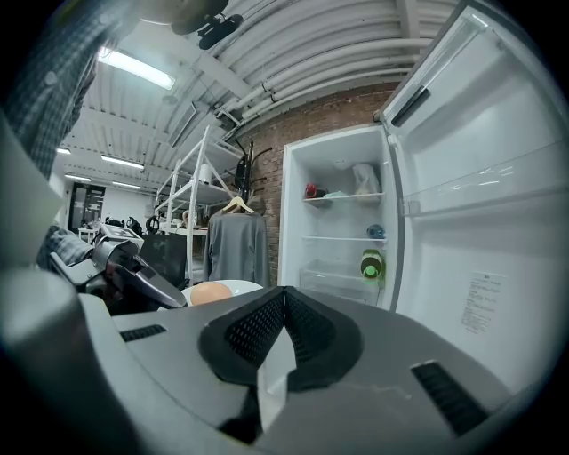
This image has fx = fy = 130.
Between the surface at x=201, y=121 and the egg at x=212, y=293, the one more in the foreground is the egg at x=212, y=293.
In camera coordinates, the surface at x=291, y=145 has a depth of 61 centimetres.
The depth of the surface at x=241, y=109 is 140 centimetres.
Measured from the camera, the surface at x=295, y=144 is 60 centimetres away.
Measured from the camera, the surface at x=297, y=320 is 9 centimetres away.
